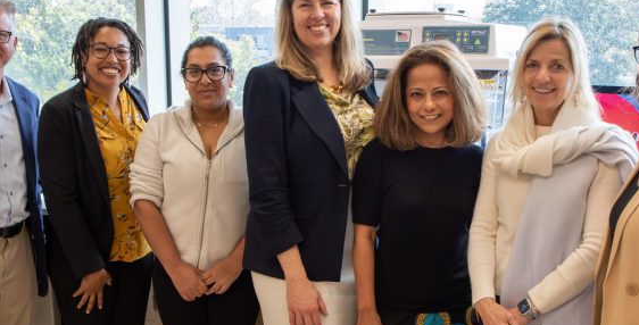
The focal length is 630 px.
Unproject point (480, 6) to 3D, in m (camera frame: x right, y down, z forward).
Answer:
(0.70, -0.68, 2.70)

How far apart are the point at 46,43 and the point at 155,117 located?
83.2 inches

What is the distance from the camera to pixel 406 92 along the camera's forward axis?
164 centimetres

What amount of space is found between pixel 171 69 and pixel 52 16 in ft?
2.86

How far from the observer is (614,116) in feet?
6.63

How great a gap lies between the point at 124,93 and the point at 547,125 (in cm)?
139

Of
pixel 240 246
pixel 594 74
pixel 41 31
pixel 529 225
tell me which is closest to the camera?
pixel 529 225

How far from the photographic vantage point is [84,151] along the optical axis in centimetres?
197

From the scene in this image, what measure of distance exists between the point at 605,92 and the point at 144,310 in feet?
5.57

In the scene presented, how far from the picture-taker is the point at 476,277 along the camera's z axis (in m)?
1.55

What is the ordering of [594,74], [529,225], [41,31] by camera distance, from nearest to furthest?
1. [529,225]
2. [594,74]
3. [41,31]

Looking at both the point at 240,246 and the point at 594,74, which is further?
the point at 594,74

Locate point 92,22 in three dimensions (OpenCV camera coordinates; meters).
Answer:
(-0.75, -0.46, 2.05)

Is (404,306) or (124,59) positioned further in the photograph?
(124,59)

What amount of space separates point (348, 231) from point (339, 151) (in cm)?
24

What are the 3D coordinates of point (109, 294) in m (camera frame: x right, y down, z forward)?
(-0.68, 0.43, 2.08)

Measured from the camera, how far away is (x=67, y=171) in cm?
195

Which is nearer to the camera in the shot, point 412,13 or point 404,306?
point 404,306

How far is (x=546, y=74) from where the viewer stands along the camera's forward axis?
1.50m

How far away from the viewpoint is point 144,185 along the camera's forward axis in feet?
6.32

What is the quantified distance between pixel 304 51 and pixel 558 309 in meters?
0.90

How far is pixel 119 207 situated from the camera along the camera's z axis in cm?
206

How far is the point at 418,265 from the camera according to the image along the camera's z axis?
1.61 meters
